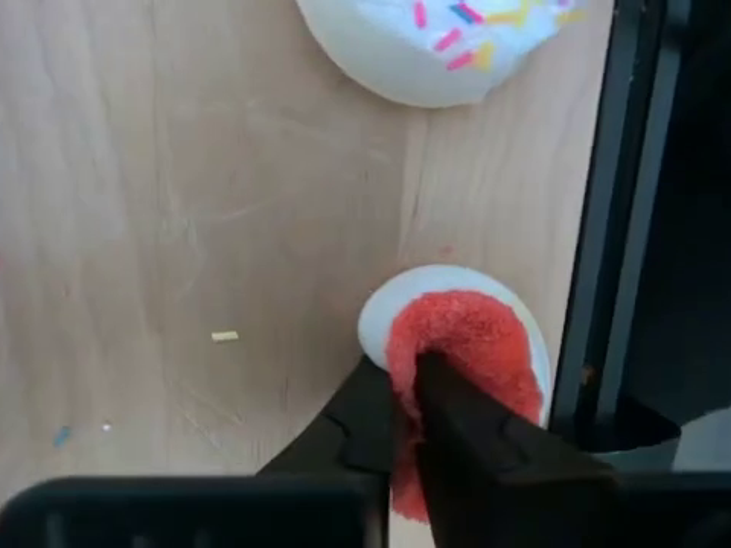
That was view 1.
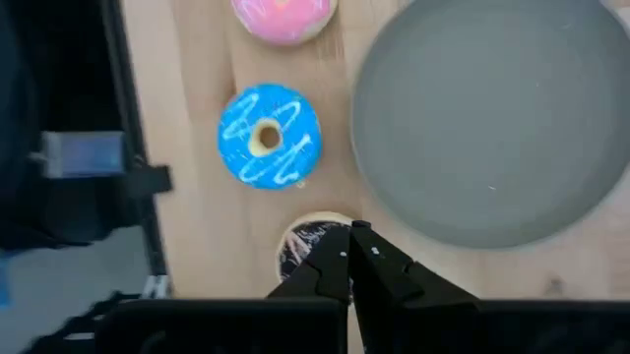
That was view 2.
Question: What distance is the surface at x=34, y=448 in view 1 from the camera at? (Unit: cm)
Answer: Its depth is about 8.9 cm.

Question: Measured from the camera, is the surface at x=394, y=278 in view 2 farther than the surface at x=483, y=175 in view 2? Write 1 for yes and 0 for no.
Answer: 0

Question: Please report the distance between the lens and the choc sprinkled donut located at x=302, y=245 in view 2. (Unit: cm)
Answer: Estimated at 25.4 cm.

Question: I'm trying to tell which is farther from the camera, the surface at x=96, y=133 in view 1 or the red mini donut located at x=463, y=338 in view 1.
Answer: Farther: the red mini donut located at x=463, y=338 in view 1

